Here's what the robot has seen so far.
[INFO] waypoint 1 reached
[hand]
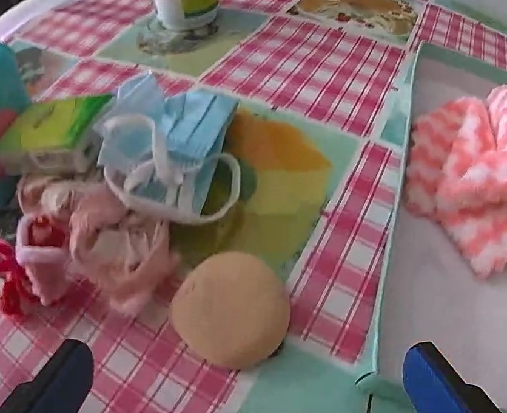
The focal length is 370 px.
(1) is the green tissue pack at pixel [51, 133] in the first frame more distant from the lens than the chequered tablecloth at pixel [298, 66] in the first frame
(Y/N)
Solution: N
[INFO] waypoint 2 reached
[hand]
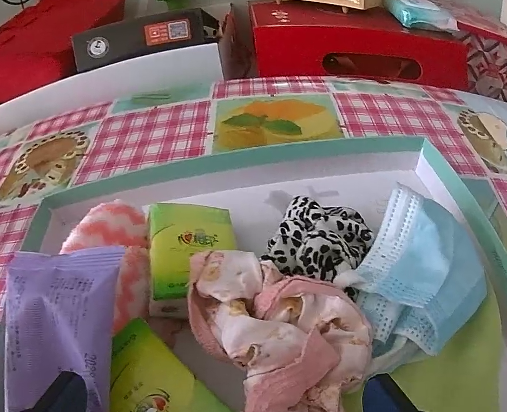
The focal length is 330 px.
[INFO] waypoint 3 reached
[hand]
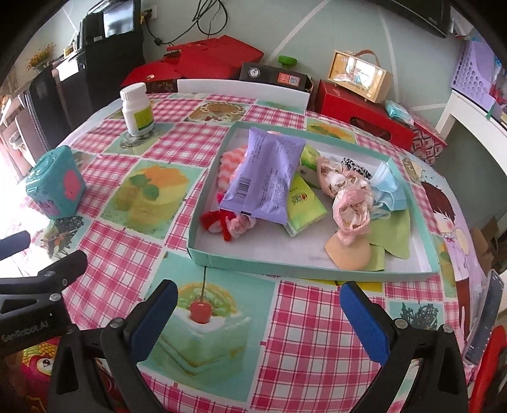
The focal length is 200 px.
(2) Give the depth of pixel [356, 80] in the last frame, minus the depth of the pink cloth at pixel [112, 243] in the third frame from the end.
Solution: 29.2 centimetres
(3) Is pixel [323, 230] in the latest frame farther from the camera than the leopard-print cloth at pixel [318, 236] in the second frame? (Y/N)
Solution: Y
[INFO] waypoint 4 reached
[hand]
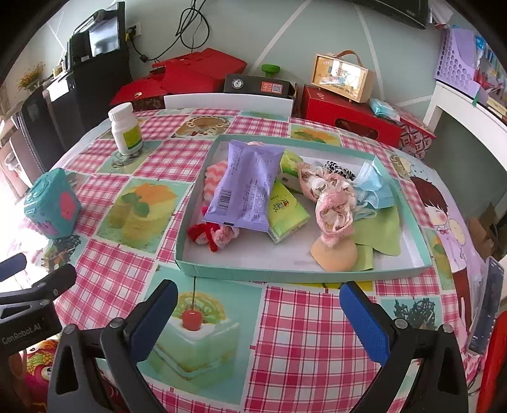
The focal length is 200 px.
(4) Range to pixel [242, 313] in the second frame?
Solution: Approximately 11.8 centimetres
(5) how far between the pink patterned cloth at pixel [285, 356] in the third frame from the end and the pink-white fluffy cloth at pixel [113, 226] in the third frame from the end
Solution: Approximately 11.9 centimetres
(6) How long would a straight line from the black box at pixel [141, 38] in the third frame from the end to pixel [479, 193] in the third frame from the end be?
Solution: Approximately 41.8 centimetres
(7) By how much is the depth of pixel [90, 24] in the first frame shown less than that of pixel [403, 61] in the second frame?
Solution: 10.0 centimetres
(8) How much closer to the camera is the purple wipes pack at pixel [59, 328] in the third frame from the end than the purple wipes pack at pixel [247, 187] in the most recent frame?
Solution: 8.9 centimetres
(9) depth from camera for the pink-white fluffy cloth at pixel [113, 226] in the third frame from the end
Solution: Approximately 17.3 centimetres
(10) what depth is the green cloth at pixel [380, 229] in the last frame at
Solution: Approximately 21.9 centimetres
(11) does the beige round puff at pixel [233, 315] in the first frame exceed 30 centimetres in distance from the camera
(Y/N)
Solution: N
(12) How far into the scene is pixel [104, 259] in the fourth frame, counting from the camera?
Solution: Approximately 18.2 centimetres
